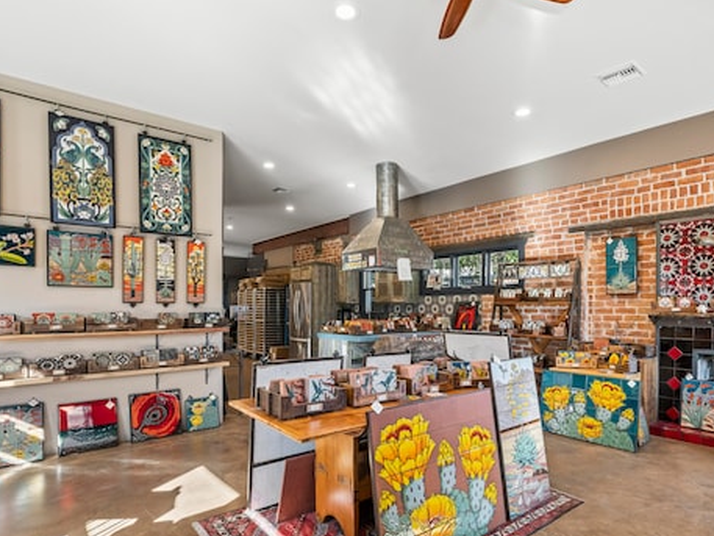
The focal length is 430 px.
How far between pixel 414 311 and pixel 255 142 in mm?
3570

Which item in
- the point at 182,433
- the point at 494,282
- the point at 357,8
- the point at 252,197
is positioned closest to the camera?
the point at 357,8

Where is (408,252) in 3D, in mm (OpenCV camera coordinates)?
(739, -207, 5924)

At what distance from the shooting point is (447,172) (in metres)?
6.10

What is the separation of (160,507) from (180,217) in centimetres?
291

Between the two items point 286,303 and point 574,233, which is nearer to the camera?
point 574,233

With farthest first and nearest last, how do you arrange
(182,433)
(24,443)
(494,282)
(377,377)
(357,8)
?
(494,282)
(182,433)
(24,443)
(357,8)
(377,377)

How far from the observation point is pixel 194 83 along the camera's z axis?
409cm

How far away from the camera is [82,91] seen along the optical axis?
13.9 ft

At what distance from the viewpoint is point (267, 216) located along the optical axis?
29.9 ft

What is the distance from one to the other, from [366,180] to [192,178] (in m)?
2.60

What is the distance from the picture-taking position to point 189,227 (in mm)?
4784

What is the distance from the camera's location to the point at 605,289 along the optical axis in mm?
4626

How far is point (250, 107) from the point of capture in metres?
4.50

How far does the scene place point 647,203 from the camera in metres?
4.34

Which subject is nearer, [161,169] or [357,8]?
[357,8]

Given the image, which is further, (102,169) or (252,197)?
(252,197)

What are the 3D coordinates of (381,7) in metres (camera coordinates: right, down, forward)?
(0.18, -1.76, 3.00)

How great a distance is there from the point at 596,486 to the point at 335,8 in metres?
3.84

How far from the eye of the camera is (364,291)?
26.1ft

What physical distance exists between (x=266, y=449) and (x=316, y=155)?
397 cm

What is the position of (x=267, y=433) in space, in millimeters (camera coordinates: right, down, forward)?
(-561, 1065, 2717)

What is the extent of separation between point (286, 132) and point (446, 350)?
3.07 metres
